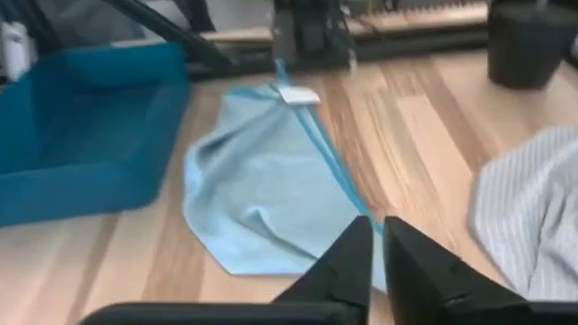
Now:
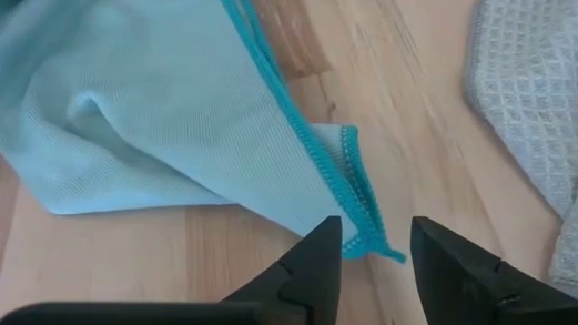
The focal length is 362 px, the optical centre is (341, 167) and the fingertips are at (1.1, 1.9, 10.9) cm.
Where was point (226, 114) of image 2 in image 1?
[333, 223]
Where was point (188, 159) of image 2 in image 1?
[316, 247]
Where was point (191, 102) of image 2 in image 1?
[313, 216]
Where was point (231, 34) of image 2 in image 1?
[334, 183]
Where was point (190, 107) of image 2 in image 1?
[312, 219]
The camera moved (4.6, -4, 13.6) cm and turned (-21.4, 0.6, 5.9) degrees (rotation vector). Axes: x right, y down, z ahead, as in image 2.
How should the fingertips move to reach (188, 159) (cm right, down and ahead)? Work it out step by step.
Match in image 1: (316, 247)
Lens distortion: small
With the camera's turn undone = (316, 247) rotated by (21.4, -0.6, -5.9) degrees = (314, 113)
Parallax in x = 314 - 188 = 126 px
Pixels from centre = 314 - 341 = -27 px
Depth = (focal length · move right - pixels from centre · move ahead) / parallax = (362 · 4.6 - (-27) · 13.6) / 126 = (1665.2 - (-367.2)) / 126 = 2032.4 / 126 = 16.1 cm
Right of the camera = (x - centre x) · depth / focal length = (188 - 341) · 16.1 / 362 = -6.8 cm
Down from the camera = (y - centre y) · depth / focal length = (159 - 167) · 16.1 / 362 = -0.4 cm
From the fingertips = (right, down, depth) - fingertips = (-6.8, -0.4, 16.1) - (1.1, 1.9, 10.9) = (-7.9, -2.3, 5.2) cm
Between the fingers? no
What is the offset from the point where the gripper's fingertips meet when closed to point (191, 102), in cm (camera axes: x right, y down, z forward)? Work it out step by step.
Match in image 1: (313, 216)
Lens distortion: small
With the camera's turn undone = (313, 216) rotated by (21.4, -0.6, -5.9) degrees = (307, 82)
Parallax in x = 307 - 191 = 116 px
Pixels from centre = 307 - 341 = -34 px
Depth = (focal length · move right - pixels from centre · move ahead) / parallax = (362 · 4.6 - (-34) · 13.6) / 116 = (1665.2 - (-462.4)) / 116 = 2127.6 / 116 = 18.3 cm
Right of the camera = (x - centre x) · depth / focal length = (191 - 341) · 18.3 / 362 = -7.6 cm
Down from the camera = (y - centre y) · depth / focal length = (102 - 167) · 18.3 / 362 = -3.3 cm
From the fingertips = (right, down, depth) - fingertips = (-7.6, -3.3, 18.3) - (1.1, 1.9, 10.9) = (-8.7, -5.2, 7.4) cm
Between the fingers? no
